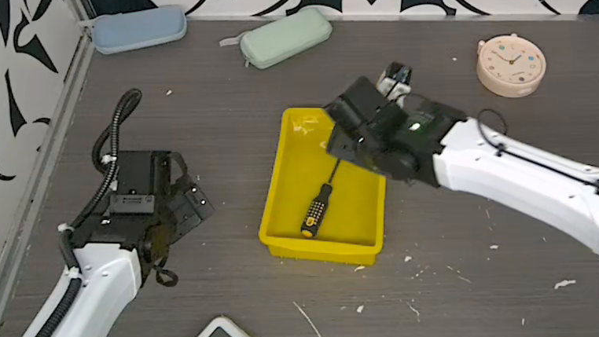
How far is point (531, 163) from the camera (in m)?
0.55
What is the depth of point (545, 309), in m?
0.86
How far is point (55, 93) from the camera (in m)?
1.17
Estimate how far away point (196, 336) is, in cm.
80.1
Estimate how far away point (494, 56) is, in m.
1.14
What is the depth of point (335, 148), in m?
0.78
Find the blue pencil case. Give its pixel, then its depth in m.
(117, 33), 1.188 m
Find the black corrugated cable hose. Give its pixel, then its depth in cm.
(66, 240), 59.4 cm
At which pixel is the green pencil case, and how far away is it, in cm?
(269, 45), 116.7 cm
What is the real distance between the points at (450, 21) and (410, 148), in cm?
70.9
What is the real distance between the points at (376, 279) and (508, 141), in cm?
41.2
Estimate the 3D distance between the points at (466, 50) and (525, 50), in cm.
11.2
